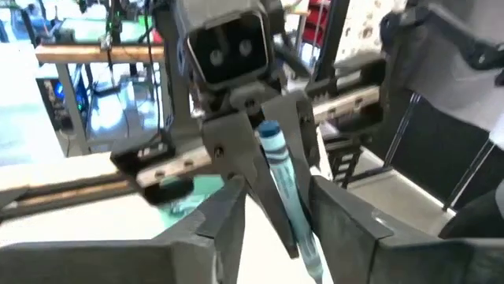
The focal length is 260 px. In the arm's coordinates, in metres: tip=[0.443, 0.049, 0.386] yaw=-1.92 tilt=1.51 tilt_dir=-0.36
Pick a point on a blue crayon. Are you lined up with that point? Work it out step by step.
Blue crayon: pixel (272, 137)
Going straight down, the gripper lands at: (277, 196)
Offset right in the image ≈ -0.004 m
Offset up in the image ≈ 0.000 m
Image right, in the arm's axes = (cos(yaw), sin(yaw)) = (cos(-1.92), sin(-1.92)) = (-0.342, -0.940)
Image up, in the arm's axes = (-sin(yaw), cos(yaw)) = (0.940, -0.342)
Move = offset right × image right + offset up × image up = -0.004 × (-0.342, -0.940) + 0.000 × (0.940, -0.342) = (0.001, 0.004) m
Target = tip + move = (0.443, 0.049) + (0.001, 0.004) = (0.444, 0.053) m
Distance to move = √(0.001² + 0.004²) = 0.004 m
Lined up (within 0.02 m)? 0.004 < 0.02, so yes
